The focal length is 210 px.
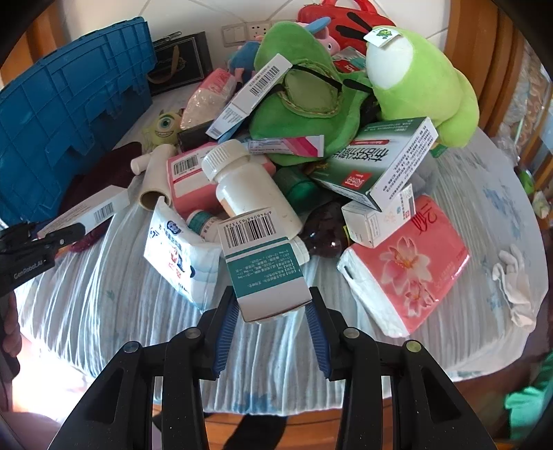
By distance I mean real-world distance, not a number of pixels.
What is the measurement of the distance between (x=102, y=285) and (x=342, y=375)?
0.282m

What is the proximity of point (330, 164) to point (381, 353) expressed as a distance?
17.2 cm

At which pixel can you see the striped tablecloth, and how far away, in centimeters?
(103, 311), 18.6 centimeters

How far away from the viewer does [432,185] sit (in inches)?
7.40

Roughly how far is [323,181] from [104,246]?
29.1 centimetres

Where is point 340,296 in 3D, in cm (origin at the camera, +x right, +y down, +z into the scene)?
(6.3, 5.7, 18.7)

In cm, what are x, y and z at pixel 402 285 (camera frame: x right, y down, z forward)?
(9.8, 3.8, 13.8)

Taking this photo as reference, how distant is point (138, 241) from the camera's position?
23.2 cm

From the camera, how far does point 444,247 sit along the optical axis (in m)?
0.147

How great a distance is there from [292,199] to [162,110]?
455 millimetres

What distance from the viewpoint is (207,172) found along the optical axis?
177 millimetres

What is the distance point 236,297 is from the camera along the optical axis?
0.104 m

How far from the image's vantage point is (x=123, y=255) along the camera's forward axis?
0.221m

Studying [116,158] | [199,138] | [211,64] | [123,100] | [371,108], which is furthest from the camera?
[211,64]

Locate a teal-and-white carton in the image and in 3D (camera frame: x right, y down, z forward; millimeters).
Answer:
[262,266], at (-5, 15, 104)

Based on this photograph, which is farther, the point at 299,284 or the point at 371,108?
the point at 371,108

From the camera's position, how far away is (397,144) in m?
0.121

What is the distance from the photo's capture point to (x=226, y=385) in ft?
0.501

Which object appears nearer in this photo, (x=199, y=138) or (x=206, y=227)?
(x=206, y=227)
